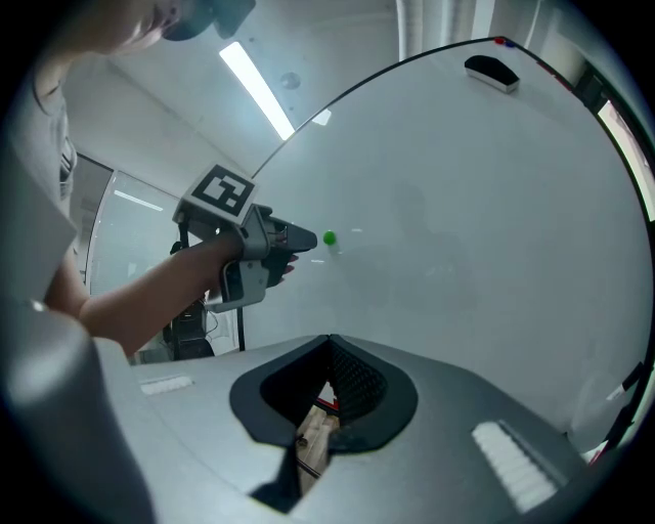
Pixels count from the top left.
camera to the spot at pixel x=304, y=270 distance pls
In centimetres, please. 36.8 centimetres.
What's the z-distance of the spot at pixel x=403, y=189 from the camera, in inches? 9.2 inches.
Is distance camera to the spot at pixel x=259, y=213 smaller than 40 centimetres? Yep.
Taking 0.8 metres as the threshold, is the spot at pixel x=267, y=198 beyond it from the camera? Nope.
